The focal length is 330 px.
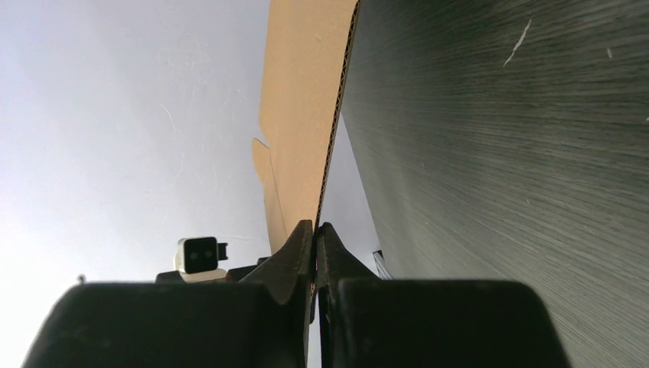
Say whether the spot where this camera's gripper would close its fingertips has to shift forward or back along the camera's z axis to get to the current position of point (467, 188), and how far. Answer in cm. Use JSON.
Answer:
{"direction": "forward", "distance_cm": 8.4}

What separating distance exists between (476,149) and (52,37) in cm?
67.5

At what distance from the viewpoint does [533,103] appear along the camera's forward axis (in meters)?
0.15

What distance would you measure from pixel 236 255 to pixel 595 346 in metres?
0.62

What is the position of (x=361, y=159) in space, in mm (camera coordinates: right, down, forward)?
(68, -47, 549)

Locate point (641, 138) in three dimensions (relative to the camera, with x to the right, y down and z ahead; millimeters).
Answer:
(106, -16, 108)

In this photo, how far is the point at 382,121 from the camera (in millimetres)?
368

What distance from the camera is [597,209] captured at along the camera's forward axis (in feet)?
0.44

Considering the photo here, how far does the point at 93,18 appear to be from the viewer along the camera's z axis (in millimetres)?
545

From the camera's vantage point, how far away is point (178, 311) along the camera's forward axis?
3.2cm

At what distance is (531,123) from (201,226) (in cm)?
62.8

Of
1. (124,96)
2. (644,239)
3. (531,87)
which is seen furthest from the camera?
(124,96)

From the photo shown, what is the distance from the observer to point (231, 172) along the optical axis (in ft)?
2.14

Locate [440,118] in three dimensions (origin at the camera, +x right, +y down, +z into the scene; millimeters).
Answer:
(86, -50, 236)

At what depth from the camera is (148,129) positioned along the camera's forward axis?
0.60 meters

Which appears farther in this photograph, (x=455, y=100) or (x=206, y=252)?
(x=206, y=252)

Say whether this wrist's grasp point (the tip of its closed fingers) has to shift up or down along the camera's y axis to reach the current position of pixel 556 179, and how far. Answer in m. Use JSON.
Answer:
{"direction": "up", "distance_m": 0.022}

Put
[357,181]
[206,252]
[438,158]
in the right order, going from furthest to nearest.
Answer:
[357,181] → [206,252] → [438,158]

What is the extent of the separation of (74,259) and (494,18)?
77.4cm

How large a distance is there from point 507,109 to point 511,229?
0.07 metres

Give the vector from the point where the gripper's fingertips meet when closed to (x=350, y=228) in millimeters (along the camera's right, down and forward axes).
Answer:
(70, 69, 578)

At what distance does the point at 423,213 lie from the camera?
34.0 cm

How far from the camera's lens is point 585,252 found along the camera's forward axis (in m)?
0.15

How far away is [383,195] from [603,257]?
343 millimetres

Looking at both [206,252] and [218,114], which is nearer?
[206,252]

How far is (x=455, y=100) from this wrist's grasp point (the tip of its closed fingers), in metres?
0.13
